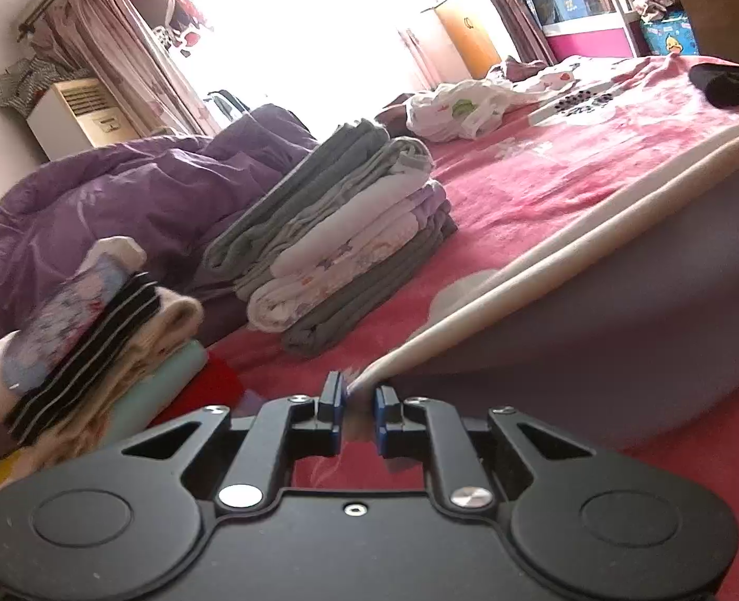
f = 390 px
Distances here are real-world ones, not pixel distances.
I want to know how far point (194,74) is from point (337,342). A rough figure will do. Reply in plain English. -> Estimated: 3164mm.
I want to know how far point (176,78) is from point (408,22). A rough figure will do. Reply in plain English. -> Estimated: 2134mm.
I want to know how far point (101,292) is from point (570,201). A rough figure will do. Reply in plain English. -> Estimated: 441mm.
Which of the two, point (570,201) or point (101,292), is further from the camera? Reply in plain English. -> That's point (570,201).
